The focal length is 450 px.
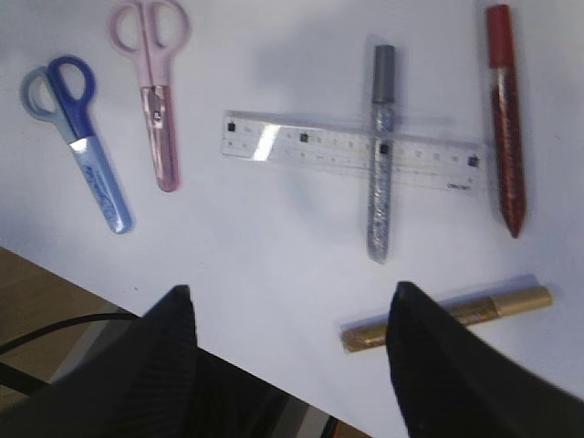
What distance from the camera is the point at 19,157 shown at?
324mm

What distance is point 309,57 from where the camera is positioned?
11.02 inches

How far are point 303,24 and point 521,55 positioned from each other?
129mm

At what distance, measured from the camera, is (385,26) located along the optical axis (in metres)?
0.270

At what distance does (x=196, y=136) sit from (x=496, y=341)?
236mm

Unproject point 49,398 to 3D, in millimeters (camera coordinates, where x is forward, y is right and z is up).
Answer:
(70, -38, -30)

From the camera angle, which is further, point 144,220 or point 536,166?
point 144,220

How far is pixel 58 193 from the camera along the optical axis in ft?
1.062

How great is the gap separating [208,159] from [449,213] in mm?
160

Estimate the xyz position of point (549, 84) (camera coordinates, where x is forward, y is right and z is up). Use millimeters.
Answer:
(260, 147, 68)

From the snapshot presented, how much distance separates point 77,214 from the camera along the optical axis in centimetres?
32.4

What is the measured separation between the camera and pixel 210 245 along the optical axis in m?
0.311

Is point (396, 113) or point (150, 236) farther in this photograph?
point (150, 236)

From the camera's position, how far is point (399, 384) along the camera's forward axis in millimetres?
110

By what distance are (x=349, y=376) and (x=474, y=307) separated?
97 mm

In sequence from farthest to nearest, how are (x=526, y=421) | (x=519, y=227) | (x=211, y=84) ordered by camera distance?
(x=211, y=84), (x=519, y=227), (x=526, y=421)

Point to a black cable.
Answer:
[56,326]

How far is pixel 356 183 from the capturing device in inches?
11.31
